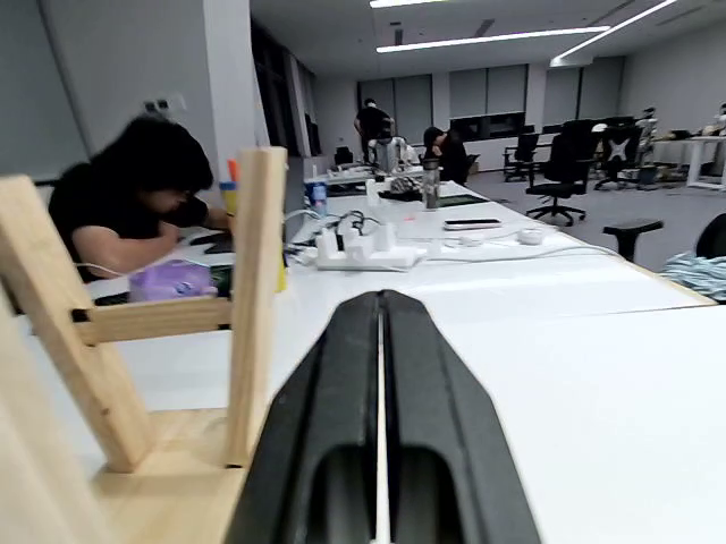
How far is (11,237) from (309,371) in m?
0.26

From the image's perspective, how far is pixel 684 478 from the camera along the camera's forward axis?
9.16 inches

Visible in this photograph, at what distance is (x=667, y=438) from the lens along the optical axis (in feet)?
0.87

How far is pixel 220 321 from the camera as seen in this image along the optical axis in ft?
0.78

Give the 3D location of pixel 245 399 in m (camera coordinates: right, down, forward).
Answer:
(-0.088, 0.080, 0.248)

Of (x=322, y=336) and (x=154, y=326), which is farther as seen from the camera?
(x=154, y=326)

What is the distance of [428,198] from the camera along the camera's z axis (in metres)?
1.31

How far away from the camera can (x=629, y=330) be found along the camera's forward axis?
1.359 ft

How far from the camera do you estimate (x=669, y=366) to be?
1.127ft

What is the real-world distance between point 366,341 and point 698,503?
287 mm

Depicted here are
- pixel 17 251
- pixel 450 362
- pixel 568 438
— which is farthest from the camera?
pixel 568 438

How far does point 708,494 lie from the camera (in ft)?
0.72

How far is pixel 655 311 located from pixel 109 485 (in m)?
0.62

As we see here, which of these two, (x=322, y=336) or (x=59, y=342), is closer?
(x=322, y=336)

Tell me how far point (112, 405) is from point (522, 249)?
76.0 centimetres

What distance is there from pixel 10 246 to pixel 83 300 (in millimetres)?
54

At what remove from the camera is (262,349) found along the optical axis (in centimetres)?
24.1

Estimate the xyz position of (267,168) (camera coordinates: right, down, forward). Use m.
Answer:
(-0.060, -0.071, 0.204)

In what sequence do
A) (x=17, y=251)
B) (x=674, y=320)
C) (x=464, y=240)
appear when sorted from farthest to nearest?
(x=464, y=240) > (x=674, y=320) > (x=17, y=251)

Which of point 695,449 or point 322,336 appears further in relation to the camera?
point 695,449

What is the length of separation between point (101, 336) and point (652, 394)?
0.45 m

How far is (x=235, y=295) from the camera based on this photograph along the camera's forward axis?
22.4cm

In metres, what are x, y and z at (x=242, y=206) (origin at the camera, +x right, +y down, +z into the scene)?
(-0.076, -0.049, 0.208)
